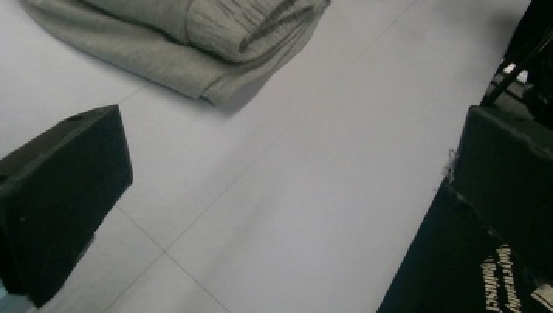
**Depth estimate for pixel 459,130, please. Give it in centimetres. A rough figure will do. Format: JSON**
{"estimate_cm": 28}

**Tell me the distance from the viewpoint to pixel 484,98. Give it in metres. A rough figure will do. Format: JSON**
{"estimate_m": 0.31}

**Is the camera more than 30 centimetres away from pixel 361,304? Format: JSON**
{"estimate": false}

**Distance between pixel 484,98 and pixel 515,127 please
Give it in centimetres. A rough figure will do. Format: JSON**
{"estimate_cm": 28}

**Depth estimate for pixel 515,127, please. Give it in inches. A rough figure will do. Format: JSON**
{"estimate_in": 3}

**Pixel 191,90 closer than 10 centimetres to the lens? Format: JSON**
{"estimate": false}

